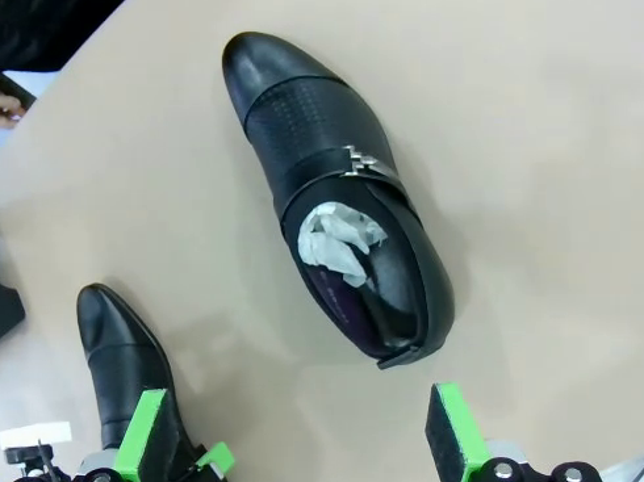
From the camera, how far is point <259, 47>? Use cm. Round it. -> About 34 centimeters.
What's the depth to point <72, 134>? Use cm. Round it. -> About 46 centimeters.
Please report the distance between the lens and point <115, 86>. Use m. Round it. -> About 0.43 meters.
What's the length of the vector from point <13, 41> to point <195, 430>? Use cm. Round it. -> About 56 centimeters.
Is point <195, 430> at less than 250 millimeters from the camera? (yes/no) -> No.
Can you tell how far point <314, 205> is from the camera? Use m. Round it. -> About 0.28 meters.
